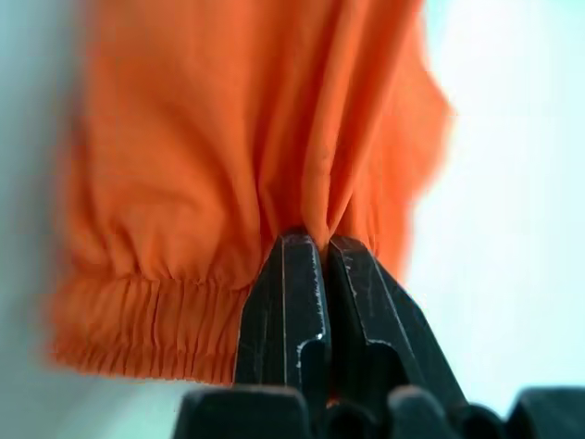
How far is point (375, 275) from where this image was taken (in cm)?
7.1

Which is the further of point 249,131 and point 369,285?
point 249,131

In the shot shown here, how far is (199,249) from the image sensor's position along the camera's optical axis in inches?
3.77

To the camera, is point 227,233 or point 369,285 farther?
point 227,233

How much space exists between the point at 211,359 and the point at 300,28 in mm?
87

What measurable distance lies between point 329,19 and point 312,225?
51 mm

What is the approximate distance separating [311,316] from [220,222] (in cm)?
4.5

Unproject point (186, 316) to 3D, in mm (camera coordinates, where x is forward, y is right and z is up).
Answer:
(94, -28, -25)

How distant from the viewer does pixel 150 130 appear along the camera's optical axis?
0.302 ft

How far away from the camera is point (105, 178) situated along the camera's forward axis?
91 millimetres

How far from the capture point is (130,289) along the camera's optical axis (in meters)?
0.093

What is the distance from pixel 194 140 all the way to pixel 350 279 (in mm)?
54

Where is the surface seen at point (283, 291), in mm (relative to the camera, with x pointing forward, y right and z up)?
(65, -2, -13)

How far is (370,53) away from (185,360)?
0.090 meters

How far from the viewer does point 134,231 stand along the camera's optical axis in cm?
9.1

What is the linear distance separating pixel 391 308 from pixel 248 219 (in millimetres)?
46

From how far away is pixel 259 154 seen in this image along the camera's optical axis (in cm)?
9.7

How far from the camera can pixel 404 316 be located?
6.4 centimetres

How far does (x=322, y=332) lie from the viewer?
0.193 ft

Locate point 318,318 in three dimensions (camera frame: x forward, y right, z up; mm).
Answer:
(61, 4, -16)
